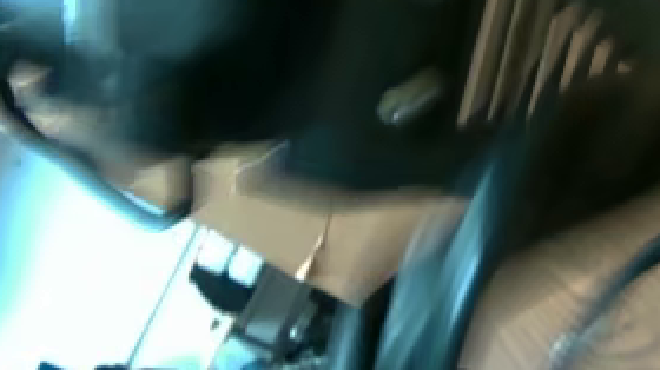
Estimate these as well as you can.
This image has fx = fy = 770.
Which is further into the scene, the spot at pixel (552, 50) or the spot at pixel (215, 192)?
Looks like the spot at pixel (215, 192).
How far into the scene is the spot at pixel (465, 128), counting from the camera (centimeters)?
Depth: 13.3 cm.
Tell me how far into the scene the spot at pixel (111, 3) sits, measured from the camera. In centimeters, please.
It's about 11.8 cm away.
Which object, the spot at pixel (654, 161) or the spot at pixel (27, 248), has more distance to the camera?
It would be the spot at pixel (27, 248).
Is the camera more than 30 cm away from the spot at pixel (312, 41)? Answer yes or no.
No.
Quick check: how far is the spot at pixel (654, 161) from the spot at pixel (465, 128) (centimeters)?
3.3 cm
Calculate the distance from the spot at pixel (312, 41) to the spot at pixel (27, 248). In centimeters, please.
Looks like 346.7 cm.
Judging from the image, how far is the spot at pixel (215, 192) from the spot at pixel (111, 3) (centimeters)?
About 79.4 cm apart.
